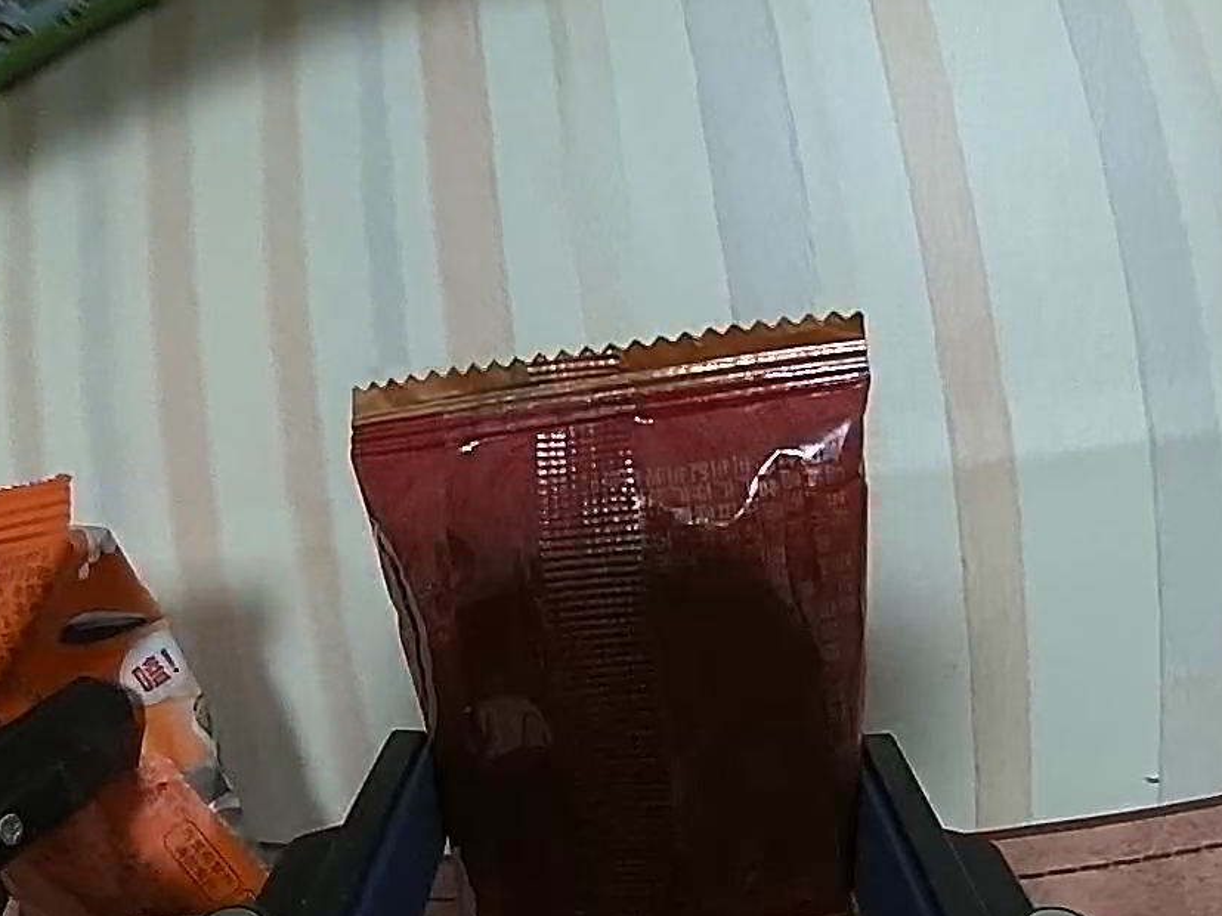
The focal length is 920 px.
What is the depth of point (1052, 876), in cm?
16.2
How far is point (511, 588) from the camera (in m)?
0.105
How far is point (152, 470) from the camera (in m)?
0.204
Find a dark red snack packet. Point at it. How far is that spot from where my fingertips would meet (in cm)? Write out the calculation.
Where the fingertips would meet: at (645, 760), depth ≈ 12.9 cm
Dark red snack packet: at (646, 636), depth ≈ 10.5 cm
Ahead = object depth - fingertip depth = 10.5 - 12.9 = -2.4 cm
Right of the fingertips ≈ 0.0 cm
Down from the fingertips ≈ -2.2 cm
Distance = sqrt(ahead^2 + right^2 + down^2) = sqrt((-2.4)^2 + 0.0^2 + (-2.2)^2) = 3.3 cm
